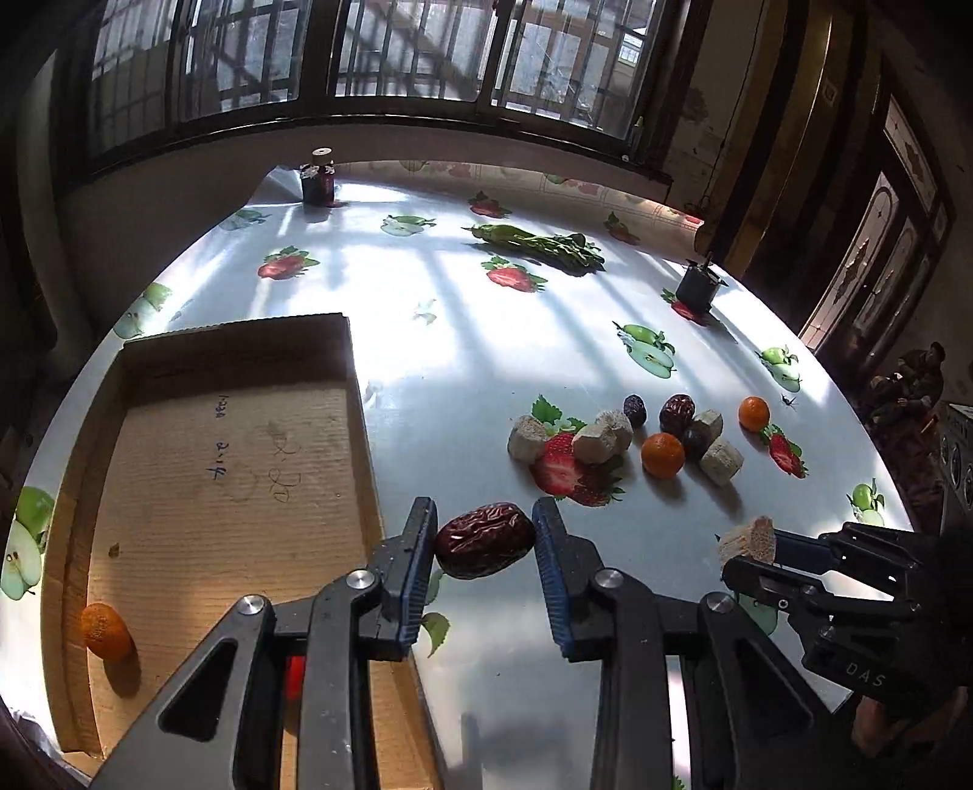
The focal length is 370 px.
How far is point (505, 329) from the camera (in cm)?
33.6
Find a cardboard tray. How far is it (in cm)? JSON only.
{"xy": [218, 478], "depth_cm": 18.0}
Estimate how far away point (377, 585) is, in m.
0.07
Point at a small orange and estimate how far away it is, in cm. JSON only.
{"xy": [663, 456], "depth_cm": 23.7}
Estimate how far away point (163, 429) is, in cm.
19.0
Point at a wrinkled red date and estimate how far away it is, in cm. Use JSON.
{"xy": [488, 538], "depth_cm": 10.3}
